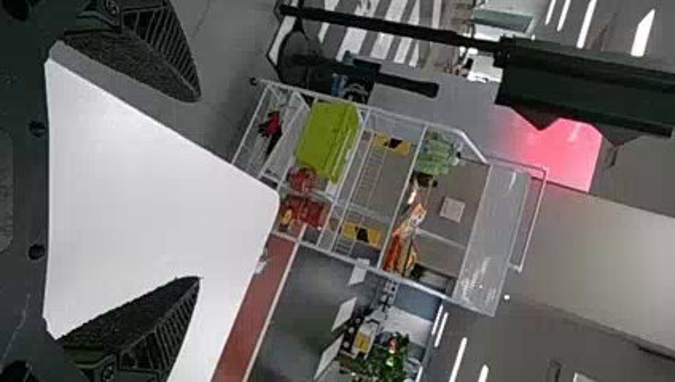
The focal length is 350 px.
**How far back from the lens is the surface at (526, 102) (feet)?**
Around 5.2 feet.

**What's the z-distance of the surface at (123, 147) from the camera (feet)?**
Around 0.9 feet.

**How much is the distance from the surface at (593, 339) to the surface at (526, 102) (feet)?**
Around 8.7 feet.

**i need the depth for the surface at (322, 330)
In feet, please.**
Around 18.3 feet.

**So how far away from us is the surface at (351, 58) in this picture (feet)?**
Around 8.4 feet.

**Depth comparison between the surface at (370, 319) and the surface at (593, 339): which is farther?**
The surface at (370, 319).

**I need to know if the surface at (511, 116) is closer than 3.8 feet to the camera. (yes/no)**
No.

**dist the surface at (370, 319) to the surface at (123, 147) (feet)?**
Around 32.2 feet.

